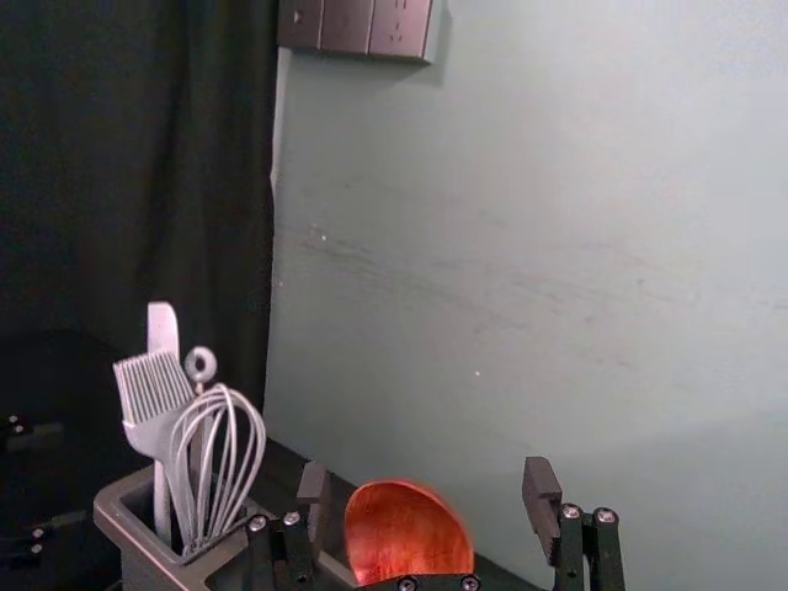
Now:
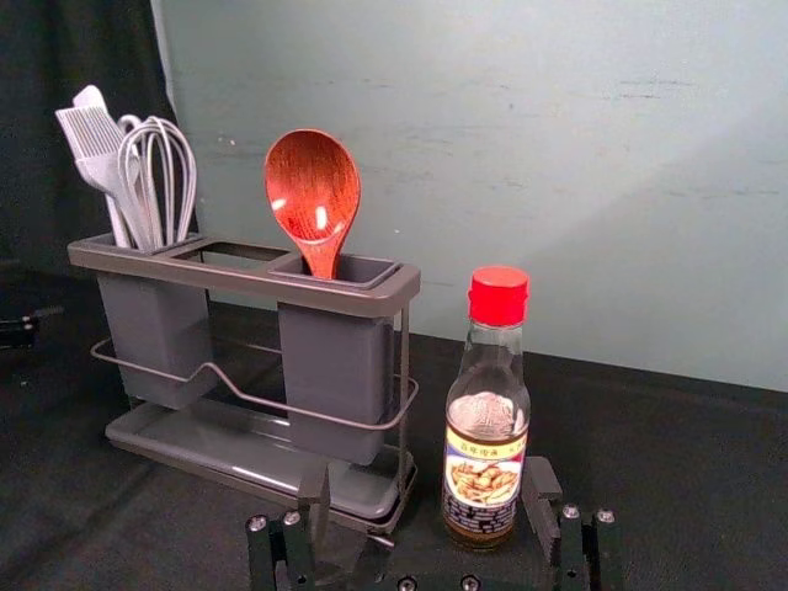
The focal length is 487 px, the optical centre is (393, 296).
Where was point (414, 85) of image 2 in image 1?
[532, 231]
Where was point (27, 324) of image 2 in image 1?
[37, 544]
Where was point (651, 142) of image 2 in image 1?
out of view
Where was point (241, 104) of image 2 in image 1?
[342, 203]
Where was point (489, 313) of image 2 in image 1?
out of view
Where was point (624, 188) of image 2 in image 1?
[766, 408]
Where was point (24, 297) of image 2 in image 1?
[78, 381]
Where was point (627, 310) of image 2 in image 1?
[739, 545]
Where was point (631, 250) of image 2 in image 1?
[758, 479]
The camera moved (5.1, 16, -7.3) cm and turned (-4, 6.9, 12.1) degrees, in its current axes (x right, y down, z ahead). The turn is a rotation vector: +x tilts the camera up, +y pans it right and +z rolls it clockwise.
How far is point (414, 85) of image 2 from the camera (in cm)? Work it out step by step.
Same point in image 1: (532, 231)
Lens distortion: small
With the camera's turn undone = (532, 231) rotated by (4, -6.9, -12.1) degrees = (452, 177)
Shift in y = 177 - 85 = 92 px
Pixels from centre = 177 - 296 = -119 px
Depth = (focal length · move down - pixels from centre · move ahead) / shift = (487 · 16 - (-119) · (-7.3)) / 92 = (7792 - 868.7) / 92 = 6923.3 / 92 = 75.3 cm
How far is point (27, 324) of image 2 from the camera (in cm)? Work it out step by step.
Same point in image 1: (37, 544)
Lens distortion: small
With the camera's turn undone = (37, 544) rotated by (4, -6.9, -12.1) degrees = (18, 601)
Shift in y = 601 - 324 = 277 px
Pixels from centre = 601 - 296 = 305 px
Depth = (focal length · move down - pixels from centre · move ahead) / shift = (487 · 16 - 305 · (-7.3)) / 277 = (7792 - (-2226.5)) / 277 = 10018.5 / 277 = 36.2 cm
